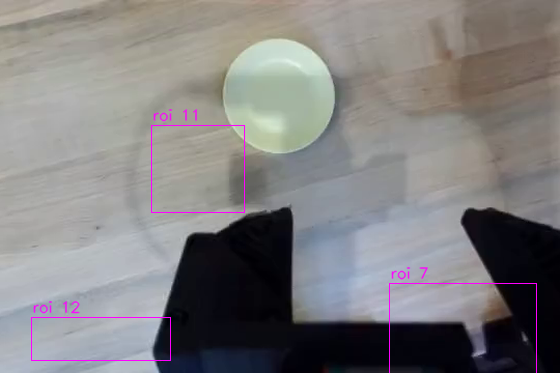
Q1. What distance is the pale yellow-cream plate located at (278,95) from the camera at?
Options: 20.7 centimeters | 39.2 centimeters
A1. 39.2 centimeters

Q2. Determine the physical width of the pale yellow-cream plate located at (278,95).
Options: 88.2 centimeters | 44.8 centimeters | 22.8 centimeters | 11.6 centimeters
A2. 11.6 centimeters

